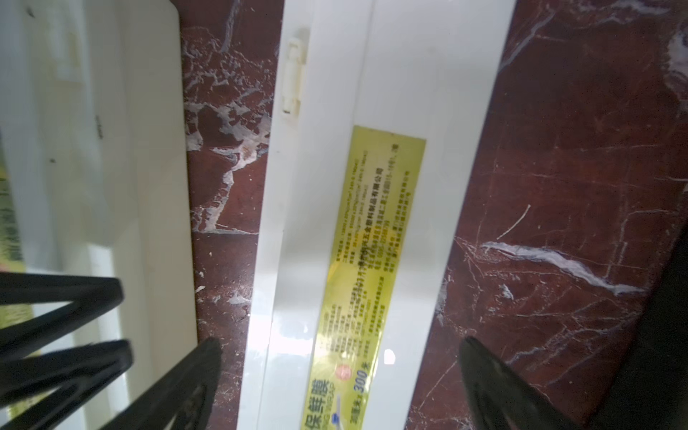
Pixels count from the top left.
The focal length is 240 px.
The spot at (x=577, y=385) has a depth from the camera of 8.4in.
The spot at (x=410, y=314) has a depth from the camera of 4.4in.
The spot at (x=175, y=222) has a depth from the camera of 7.7in.
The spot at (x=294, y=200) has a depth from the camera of 4.2in.
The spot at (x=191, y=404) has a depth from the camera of 3.2in.
